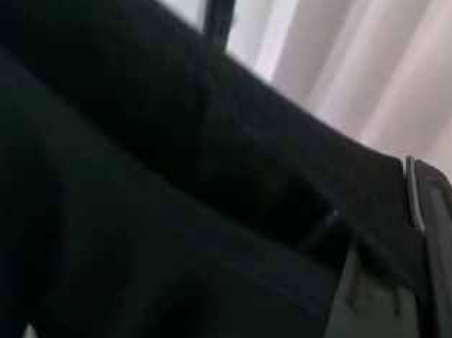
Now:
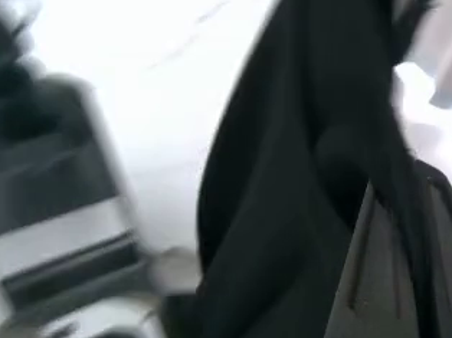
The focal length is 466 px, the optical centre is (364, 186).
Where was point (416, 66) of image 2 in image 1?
hidden
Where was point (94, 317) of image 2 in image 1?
out of view
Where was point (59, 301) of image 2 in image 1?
out of view
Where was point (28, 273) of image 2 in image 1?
out of view
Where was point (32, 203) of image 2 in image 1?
out of view
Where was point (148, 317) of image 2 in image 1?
out of view
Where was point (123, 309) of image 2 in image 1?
out of view
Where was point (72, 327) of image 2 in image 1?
out of view
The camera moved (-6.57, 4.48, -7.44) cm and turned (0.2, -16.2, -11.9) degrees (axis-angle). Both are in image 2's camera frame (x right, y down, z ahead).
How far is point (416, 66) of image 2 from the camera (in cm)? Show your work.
In image 1: hidden, so can't triangulate
Estimated depth ≈ 163.4 cm
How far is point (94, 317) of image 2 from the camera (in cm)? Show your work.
In image 1: out of view, so can't triangulate
Estimated depth ≈ 48.3 cm
